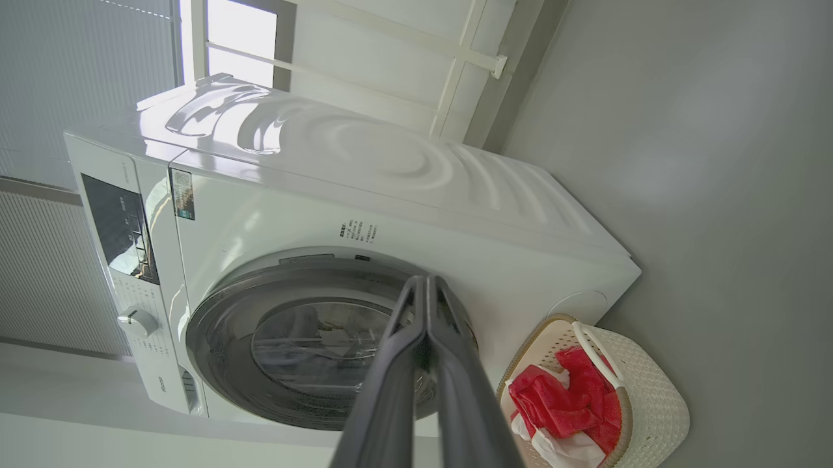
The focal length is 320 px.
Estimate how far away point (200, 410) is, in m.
0.638
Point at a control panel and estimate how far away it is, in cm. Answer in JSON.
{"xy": [123, 228], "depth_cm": 40.9}
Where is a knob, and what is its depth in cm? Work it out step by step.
Position in the image: (137, 322)
Opposite edges: (127, 308), (149, 335)
Span in the image = sqrt((149 - 127)**2 + (335 - 308)**2) = 35 px
True span ~ 5.3 cm
Depth = focal length * true span / span in the image = 320 * 5.3 / 35 = 48.5 cm
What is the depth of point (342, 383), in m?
0.647
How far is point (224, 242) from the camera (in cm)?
41.9
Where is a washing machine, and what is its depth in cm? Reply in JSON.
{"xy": [403, 189], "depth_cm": 48.2}
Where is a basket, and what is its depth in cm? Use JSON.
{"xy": [651, 396], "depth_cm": 38.2}
